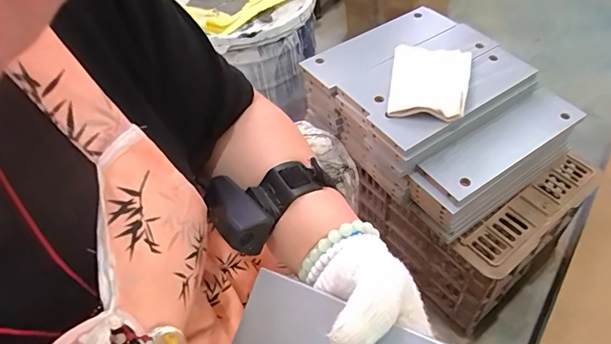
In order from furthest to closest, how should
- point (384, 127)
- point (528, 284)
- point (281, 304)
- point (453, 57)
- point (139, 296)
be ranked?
point (528, 284)
point (453, 57)
point (384, 127)
point (281, 304)
point (139, 296)

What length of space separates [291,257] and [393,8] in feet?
3.321

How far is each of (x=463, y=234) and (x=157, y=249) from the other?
0.460 m

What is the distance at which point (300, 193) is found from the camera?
32.2 centimetres

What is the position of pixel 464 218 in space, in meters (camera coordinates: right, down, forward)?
(0.237, 0.069, 0.593)

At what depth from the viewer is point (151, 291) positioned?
25.5cm

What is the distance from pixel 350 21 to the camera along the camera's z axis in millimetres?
1236

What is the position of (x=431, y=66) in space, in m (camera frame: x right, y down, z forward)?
(0.187, -0.155, 0.611)

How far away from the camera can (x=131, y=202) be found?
255 mm

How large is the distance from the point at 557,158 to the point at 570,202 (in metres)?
0.075

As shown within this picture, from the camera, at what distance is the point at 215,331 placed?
1.216ft

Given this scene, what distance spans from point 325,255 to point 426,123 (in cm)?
32.9

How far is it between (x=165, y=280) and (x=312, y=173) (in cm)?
13.2

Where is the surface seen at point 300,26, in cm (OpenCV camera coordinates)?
(-0.5, -25.4, 76.5)

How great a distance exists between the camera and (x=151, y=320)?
0.825ft

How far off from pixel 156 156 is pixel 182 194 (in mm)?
32

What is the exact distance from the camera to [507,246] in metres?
0.567

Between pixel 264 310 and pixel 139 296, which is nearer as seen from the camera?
pixel 139 296

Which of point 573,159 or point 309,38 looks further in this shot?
point 309,38

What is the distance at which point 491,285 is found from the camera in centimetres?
57.6

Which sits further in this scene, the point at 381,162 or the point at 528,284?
the point at 528,284

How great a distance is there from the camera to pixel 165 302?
0.263 m

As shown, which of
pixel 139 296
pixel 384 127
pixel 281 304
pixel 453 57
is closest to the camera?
pixel 139 296
